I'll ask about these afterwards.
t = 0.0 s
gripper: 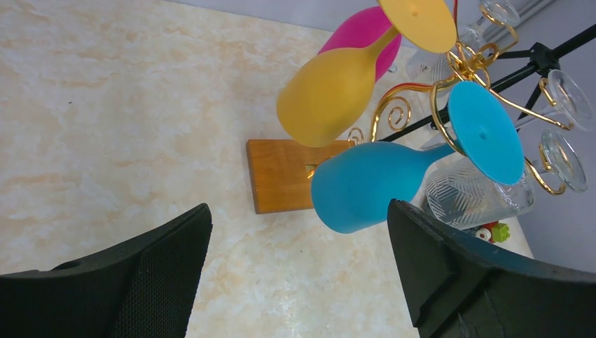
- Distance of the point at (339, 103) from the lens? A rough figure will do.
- It's about 27 centimetres away.
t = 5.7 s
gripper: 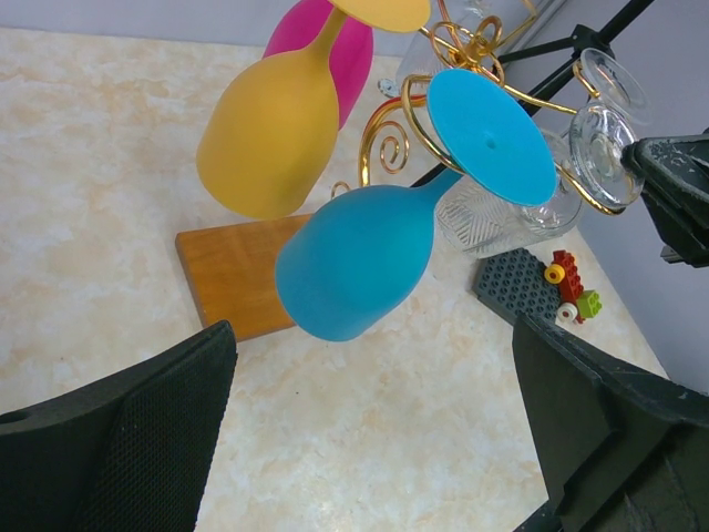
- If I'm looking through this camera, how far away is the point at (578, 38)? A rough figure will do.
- Depth: 56 centimetres.
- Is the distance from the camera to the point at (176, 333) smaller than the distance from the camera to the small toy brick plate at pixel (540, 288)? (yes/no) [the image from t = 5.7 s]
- yes
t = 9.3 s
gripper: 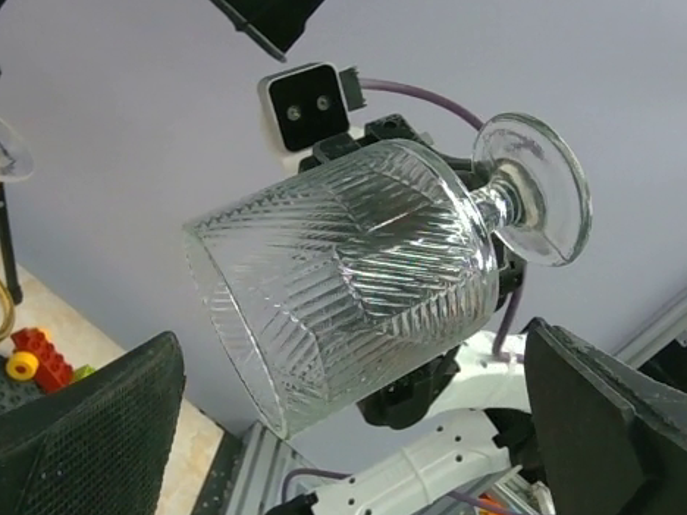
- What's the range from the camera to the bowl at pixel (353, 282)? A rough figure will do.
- About 16 centimetres from the camera.
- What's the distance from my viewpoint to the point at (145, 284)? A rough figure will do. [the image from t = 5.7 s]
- The point at (145, 284) sits about 46 centimetres away.
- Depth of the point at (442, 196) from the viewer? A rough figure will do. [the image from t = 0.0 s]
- 31 centimetres, roughly.
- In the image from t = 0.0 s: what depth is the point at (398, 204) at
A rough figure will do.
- Somewhere near 14 centimetres.
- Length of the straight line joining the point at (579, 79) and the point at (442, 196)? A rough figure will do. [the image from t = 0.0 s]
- ~67 centimetres
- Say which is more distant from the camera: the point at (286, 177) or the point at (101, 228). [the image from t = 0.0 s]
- My answer is the point at (286, 177).
